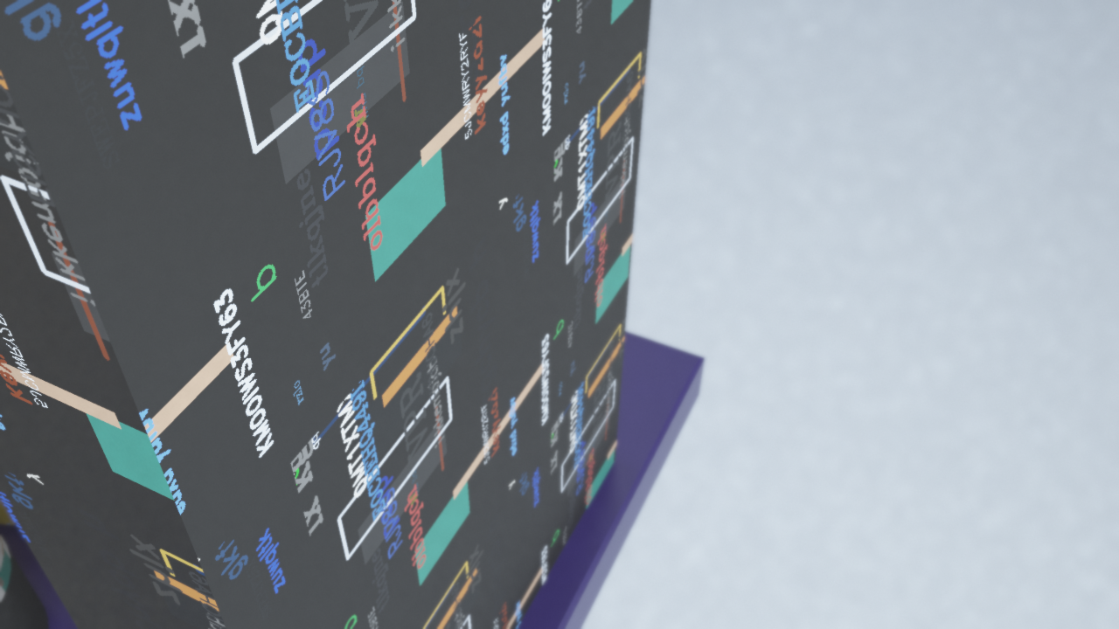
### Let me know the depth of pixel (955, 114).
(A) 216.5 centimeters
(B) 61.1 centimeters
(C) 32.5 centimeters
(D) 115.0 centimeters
(A) 216.5 centimeters

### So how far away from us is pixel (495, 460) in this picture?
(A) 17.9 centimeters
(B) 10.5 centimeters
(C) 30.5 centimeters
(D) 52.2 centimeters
(C) 30.5 centimeters

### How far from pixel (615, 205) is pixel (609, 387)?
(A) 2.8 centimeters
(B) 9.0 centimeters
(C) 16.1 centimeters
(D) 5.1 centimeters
(B) 9.0 centimeters

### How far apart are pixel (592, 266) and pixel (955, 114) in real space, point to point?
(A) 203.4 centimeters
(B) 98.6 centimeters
(A) 203.4 centimeters

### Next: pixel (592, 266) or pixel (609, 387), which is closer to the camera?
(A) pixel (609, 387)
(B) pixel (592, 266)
(B) pixel (592, 266)

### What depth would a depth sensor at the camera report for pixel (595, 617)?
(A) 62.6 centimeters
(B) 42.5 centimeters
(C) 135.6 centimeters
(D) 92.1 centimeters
(C) 135.6 centimeters

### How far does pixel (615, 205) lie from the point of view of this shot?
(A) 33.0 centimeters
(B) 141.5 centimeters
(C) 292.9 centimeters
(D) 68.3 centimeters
(A) 33.0 centimeters

